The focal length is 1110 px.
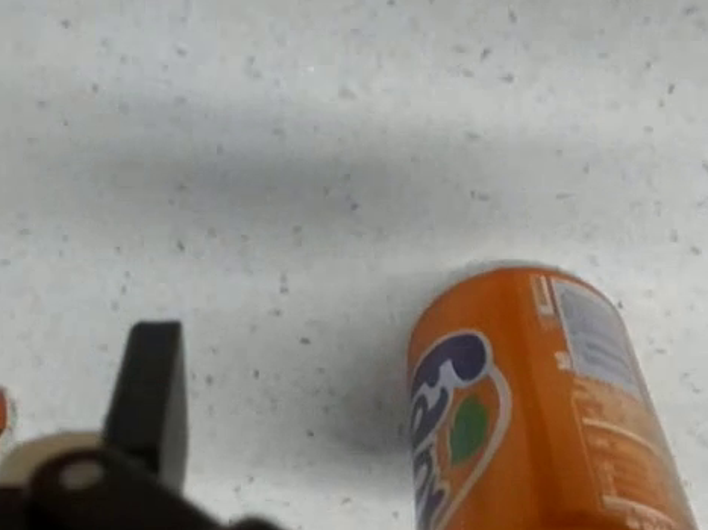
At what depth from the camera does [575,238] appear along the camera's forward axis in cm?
27.9

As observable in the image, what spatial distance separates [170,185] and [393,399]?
84 millimetres

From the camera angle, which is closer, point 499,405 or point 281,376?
point 499,405

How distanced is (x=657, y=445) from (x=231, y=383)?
4.49 inches

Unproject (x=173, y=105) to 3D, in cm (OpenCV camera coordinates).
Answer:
(-4.3, -3.8, 26.2)

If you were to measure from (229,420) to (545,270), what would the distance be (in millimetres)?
94

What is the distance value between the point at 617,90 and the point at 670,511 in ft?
0.32

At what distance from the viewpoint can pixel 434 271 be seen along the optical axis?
28.4cm

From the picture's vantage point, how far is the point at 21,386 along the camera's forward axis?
300 millimetres

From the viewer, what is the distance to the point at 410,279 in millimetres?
285

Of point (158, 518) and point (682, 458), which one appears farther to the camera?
point (682, 458)

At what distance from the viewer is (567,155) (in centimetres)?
26.9

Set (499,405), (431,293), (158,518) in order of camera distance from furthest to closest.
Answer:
(431,293) > (499,405) > (158,518)

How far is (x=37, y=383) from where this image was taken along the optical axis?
0.30 meters

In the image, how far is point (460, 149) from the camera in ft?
0.88

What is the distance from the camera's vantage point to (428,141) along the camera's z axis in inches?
10.51

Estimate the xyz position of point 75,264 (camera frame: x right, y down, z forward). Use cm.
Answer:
(-7.2, 0.0, 28.3)

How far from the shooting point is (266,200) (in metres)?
0.27

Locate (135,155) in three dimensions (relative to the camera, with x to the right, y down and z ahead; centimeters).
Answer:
(-5.4, -2.7, 26.8)

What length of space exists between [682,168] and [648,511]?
9.1 centimetres

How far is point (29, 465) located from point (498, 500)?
12.1cm

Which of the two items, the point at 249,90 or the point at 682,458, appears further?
the point at 682,458

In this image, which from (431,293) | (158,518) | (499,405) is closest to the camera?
(158,518)
